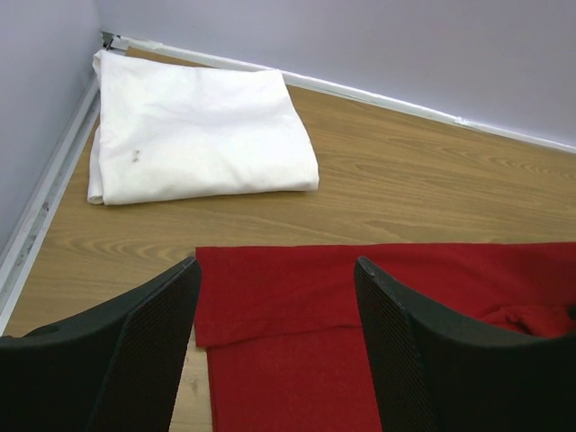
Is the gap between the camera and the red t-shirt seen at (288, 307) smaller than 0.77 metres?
yep
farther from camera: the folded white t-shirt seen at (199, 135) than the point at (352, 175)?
nope
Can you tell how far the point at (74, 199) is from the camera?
approximately 38.3 centimetres
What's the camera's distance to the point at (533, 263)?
approximately 50.3 centimetres
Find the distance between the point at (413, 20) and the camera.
approximately 50.1 centimetres
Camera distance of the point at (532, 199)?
approximately 57.9 centimetres
